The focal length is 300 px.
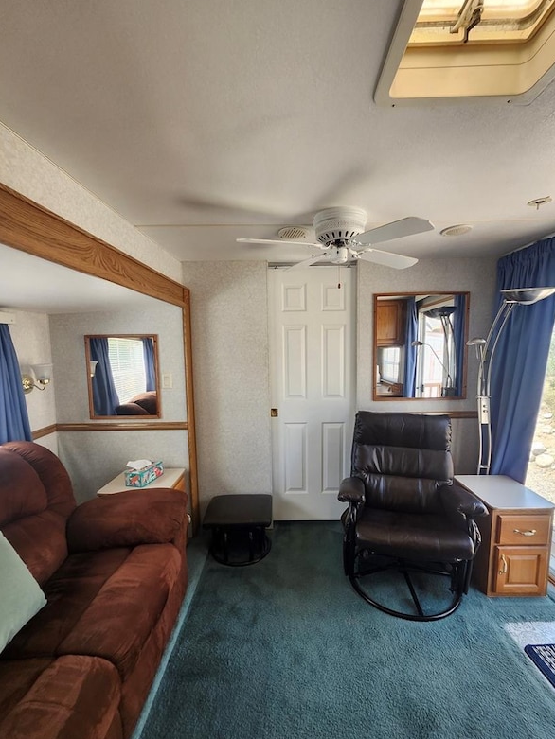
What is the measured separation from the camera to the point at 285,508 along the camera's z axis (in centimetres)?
276

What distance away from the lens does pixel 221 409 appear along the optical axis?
105 inches

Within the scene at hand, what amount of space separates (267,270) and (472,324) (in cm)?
183

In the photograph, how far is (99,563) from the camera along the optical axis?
5.35ft

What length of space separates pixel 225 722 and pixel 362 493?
1.30 metres

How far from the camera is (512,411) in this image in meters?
2.15

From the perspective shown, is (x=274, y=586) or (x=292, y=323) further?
(x=292, y=323)

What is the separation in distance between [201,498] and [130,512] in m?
0.98

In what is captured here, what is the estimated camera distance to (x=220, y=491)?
269 cm

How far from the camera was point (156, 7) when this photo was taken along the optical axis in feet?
2.26

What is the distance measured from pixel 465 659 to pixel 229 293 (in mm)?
2779

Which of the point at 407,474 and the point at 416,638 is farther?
the point at 407,474

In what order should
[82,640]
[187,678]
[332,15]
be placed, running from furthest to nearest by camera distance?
[187,678] → [82,640] → [332,15]

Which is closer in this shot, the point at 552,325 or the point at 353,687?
the point at 353,687

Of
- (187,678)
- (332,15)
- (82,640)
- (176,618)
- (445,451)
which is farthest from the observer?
(445,451)

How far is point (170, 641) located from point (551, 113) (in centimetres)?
280

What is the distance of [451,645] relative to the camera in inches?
60.2

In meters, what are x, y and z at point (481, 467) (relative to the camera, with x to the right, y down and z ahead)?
(1.58, 0.77, 2.26)

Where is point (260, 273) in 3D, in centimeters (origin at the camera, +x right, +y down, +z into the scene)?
(-13, -80, 259)

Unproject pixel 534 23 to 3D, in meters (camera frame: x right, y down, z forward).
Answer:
(0.71, -0.95, 0.85)

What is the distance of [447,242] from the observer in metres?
2.19

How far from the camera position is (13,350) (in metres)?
2.11

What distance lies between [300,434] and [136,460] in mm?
1425
